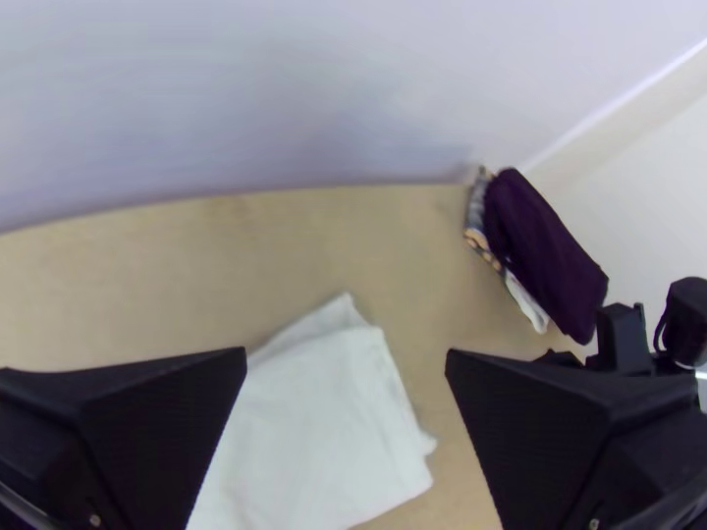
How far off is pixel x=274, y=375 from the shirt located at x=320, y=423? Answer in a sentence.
The shirt located at x=320, y=423 and pixel x=274, y=375 sit about 59 mm from each other.

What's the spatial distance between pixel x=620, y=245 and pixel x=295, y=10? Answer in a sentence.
The actual distance between pixel x=620, y=245 and pixel x=295, y=10 is close to 1438 mm.

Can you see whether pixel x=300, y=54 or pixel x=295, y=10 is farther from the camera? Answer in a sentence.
Between pixel x=300, y=54 and pixel x=295, y=10, the object deeper in the scene is pixel x=300, y=54.

